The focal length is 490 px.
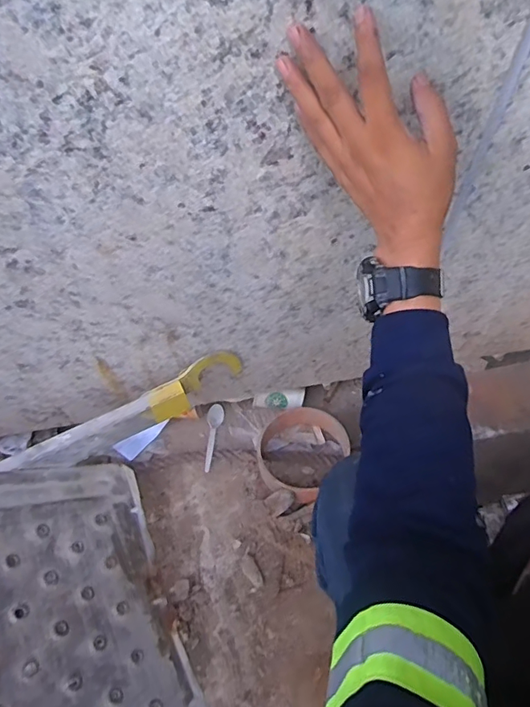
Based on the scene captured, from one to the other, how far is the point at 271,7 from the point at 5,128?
0.225 metres

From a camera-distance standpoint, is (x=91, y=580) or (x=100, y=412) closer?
(x=91, y=580)

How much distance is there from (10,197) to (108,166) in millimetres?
95

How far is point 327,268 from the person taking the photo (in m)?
0.617

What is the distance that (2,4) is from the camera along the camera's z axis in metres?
0.322

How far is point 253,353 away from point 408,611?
502 millimetres

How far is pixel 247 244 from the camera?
1.813 feet

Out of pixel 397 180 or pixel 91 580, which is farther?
pixel 91 580

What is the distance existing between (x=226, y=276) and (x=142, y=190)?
0.160m

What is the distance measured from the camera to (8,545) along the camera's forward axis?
601mm

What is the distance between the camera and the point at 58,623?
0.571 m

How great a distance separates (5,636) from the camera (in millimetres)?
527

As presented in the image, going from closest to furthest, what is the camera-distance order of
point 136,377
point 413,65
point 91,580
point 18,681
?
point 413,65 → point 18,681 → point 91,580 → point 136,377

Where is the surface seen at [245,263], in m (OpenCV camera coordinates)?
(-0.023, -0.106, 0.578)

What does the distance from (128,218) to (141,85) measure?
0.457 ft

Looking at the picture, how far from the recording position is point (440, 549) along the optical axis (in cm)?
34.0

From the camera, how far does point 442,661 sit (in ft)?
0.884

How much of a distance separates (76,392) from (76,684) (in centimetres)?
38.5

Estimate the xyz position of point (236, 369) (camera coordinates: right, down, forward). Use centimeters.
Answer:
(-4.6, 2.5, 79.1)

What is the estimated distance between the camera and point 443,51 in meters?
0.402

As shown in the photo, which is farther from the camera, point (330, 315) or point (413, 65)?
point (330, 315)

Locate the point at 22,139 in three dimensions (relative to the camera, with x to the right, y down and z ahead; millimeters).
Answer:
(-198, -175, 403)

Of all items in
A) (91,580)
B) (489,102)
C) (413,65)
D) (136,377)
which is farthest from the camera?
(136,377)
